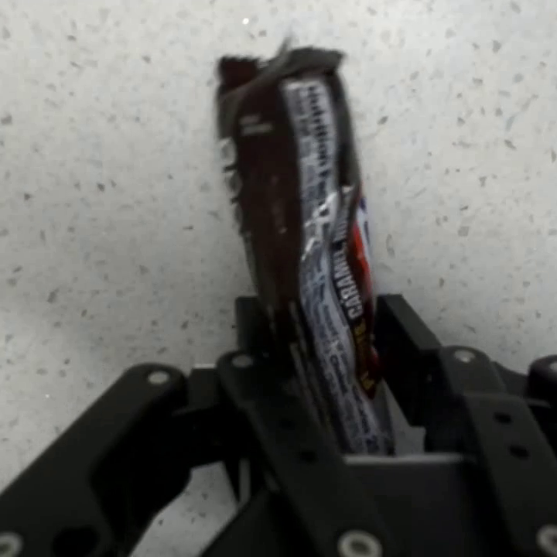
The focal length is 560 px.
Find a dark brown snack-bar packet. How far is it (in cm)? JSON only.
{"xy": [284, 118], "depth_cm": 12.5}
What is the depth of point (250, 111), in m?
0.126
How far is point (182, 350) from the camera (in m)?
0.178
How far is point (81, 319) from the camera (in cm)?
17.4
